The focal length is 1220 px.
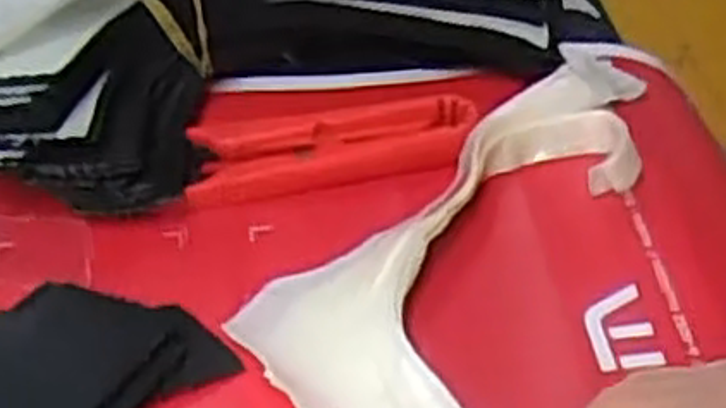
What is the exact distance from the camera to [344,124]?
1.186 ft

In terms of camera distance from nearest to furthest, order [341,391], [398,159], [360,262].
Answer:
[341,391], [360,262], [398,159]

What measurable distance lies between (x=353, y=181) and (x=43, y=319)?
10.3 cm

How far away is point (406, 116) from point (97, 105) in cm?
9.1

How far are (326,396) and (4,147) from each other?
0.366ft

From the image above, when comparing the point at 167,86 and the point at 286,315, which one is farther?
the point at 167,86

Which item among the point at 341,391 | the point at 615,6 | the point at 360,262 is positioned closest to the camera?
the point at 341,391

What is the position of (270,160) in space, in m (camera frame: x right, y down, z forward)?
(-0.027, -0.012, 0.353)

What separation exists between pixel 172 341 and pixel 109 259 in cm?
5.0

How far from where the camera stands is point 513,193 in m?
0.348

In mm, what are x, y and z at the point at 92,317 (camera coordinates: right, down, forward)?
(-67, 28, 297)

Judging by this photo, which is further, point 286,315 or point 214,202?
point 214,202

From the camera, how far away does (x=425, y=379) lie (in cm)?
28.0

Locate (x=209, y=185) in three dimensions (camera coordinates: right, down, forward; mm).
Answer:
(-44, -5, 345)

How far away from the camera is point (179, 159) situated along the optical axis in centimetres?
34.6

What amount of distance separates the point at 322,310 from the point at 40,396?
0.073 metres

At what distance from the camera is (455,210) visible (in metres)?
0.328

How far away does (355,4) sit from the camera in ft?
1.232

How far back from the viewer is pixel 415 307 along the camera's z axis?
311 millimetres

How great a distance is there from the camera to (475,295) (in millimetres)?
317

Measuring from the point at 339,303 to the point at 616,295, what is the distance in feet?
0.236

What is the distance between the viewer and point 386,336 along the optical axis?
0.957ft

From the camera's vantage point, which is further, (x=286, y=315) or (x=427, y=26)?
(x=427, y=26)
